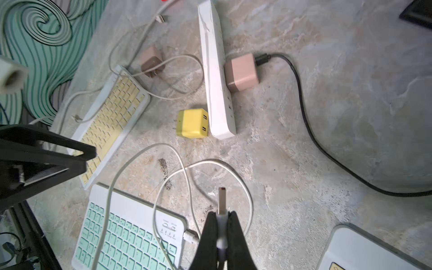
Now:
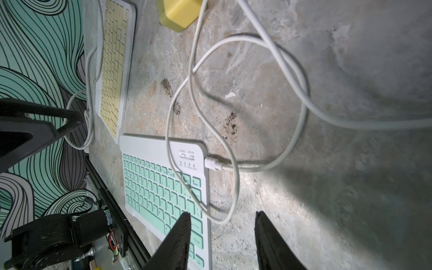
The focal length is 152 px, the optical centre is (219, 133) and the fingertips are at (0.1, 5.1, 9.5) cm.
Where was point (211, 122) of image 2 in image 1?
[194, 206]
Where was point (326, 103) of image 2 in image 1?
[259, 220]
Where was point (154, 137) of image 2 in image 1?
[138, 199]
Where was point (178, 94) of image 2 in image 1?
[173, 176]
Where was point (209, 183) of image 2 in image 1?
[183, 251]
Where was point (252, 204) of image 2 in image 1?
out of view
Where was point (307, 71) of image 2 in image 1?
[253, 199]
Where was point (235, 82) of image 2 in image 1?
[216, 187]
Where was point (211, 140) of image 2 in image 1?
[191, 219]
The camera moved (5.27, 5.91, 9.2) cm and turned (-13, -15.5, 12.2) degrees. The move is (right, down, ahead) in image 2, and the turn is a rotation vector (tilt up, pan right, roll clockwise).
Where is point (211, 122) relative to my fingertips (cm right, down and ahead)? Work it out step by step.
Match in image 1: (194, 206)
Lens distortion: small, but non-square pixels can throw off triangulation
Depth by eye ≈ 15.7 cm
Right of the camera ≈ -0.9 cm
Down from the camera ≈ -1.0 cm
From the fingertips = (right, down, depth) - fingertips = (-0.9, -1.0, 15.7) - (0.1, 5.1, 9.5) = (-1.0, -6.1, 6.2) cm
Between the fingers? no
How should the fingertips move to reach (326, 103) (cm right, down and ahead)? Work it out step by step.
Match in image 1: (259, 220)
Lens distortion: small, but non-square pixels can throw off triangulation
Depth by eye ≈ 9.6 cm
Right of the camera = (x - centre x) · depth / focal length = (326 - 219) · 9.6 / 152 = 6.8 cm
Down from the camera = (y - centre y) · depth / focal length = (103 - 133) · 9.6 / 152 = -1.9 cm
From the fingertips = (right, down, depth) - fingertips = (6.8, -1.9, 9.6) - (0.1, 5.1, 9.5) = (6.7, -7.0, 0.1) cm
Between the fingers? no
